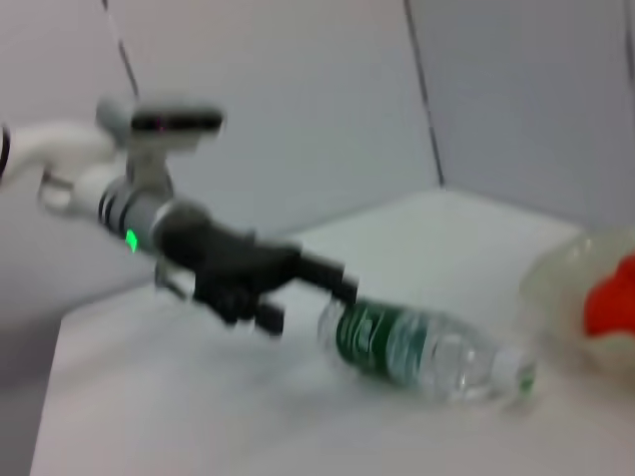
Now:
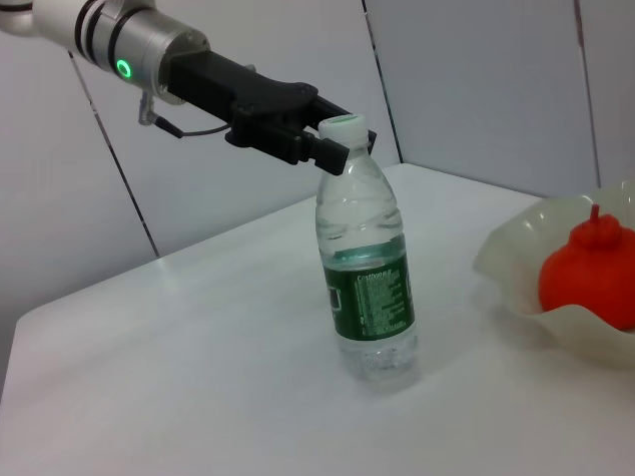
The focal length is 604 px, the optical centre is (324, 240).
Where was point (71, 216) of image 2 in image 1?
hidden
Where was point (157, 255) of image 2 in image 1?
hidden
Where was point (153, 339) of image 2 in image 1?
[197, 346]
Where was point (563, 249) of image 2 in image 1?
[609, 278]
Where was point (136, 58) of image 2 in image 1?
moved
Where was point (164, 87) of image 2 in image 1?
moved
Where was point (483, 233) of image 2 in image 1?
[526, 259]
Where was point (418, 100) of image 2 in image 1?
[463, 124]
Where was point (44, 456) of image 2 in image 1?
[92, 453]
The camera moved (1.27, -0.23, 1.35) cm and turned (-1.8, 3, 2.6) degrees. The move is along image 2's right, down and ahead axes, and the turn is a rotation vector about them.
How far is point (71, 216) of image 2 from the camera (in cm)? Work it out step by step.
Same point in image 1: hidden, so can't triangulate
Depth ≈ 80.9 cm
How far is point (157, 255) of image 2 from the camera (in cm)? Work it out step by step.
Same point in image 1: hidden, so can't triangulate
Depth ≈ 86.8 cm
